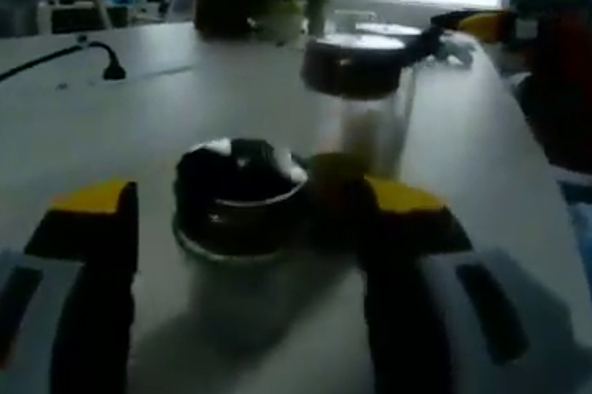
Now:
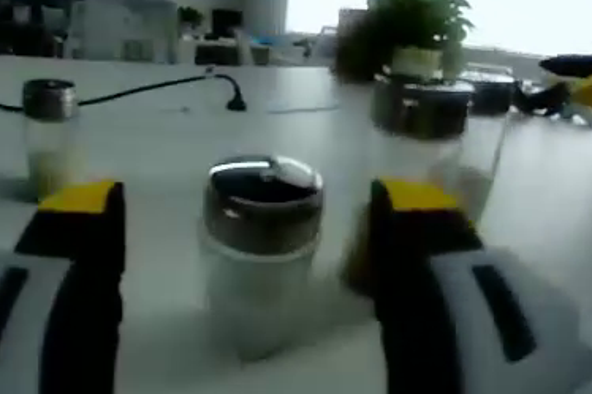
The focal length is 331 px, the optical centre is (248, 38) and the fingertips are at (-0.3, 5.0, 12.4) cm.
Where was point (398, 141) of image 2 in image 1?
[326, 99]
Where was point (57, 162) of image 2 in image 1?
out of view
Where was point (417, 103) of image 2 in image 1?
[350, 62]
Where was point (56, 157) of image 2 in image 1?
out of view
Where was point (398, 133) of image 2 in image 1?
[330, 92]
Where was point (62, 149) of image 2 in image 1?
out of view
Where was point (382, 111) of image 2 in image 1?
[314, 72]
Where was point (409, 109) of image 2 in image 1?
[342, 68]
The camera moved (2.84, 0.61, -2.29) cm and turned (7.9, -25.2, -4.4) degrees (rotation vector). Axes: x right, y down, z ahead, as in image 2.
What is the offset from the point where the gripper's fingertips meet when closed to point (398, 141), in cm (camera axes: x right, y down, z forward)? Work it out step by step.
Same point in image 1: (326, 99)
Lens distortion: too large to triangulate
Depth ≈ 13.7 cm
Right of the camera ≈ 6.9 cm
Down from the camera ≈ 4.8 cm
Offset = (right, down, depth) − fingertips = (6.9, 4.8, 13.7) − (-0.3, 5.0, 12.4) = (7.2, -0.2, 1.3) cm
Is that point where the fingertips would close? no
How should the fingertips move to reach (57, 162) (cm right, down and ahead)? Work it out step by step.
Same point in image 1: out of view, so can't triangulate
Depth ≈ 19.6 cm
Right of the camera ≈ -13.7 cm
Down from the camera ≈ 8.8 cm
Offset = (right, down, depth) − fingertips = (-13.7, 8.8, 19.6) − (-0.3, 5.0, 12.4) = (-13.4, 3.8, 7.2) cm
Is that point where the fingertips would close? no
